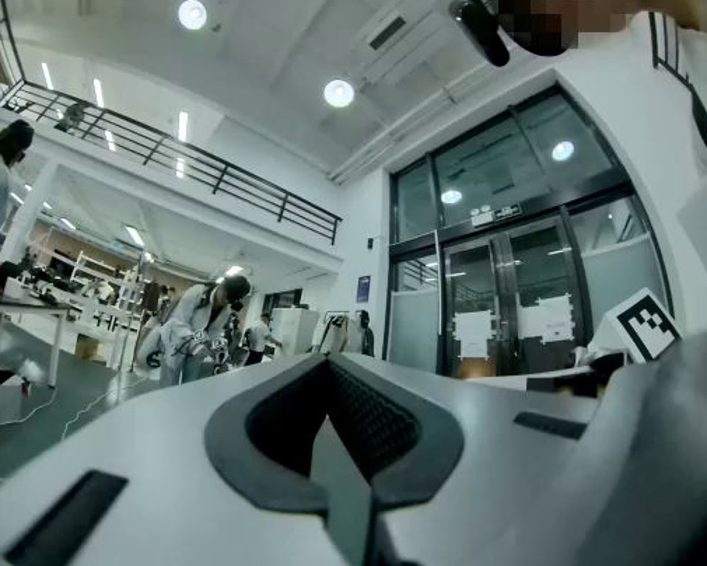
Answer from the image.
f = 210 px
Question: Tell me the distance from the viewpoint to the spot at pixel (480, 122).
Answer: Approximately 286 centimetres

Question: Straight-line distance, the spot at pixel (480, 243) to the spot at pixel (363, 313)?
Answer: Approximately 194 centimetres

Question: Is the spot at pixel (375, 287) further away from the camera than the spot at pixel (500, 276)?
Answer: Yes

Question: I'd like the distance from the camera to the spot at pixel (363, 313).
Answer: Approximately 324 centimetres

Question: what is distance of the spot at pixel (203, 192) to the camera
Answer: Approximately 258 centimetres

Question: Camera distance of the spot at pixel (480, 243)?
Answer: Approximately 270 centimetres

Question: distance camera the spot at pixel (445, 102)
Answer: Approximately 279 centimetres

Question: What's the as-the-crow-flies distance from the spot at pixel (480, 122) to the spot at pixel (500, 276)?
Answer: Approximately 275 centimetres

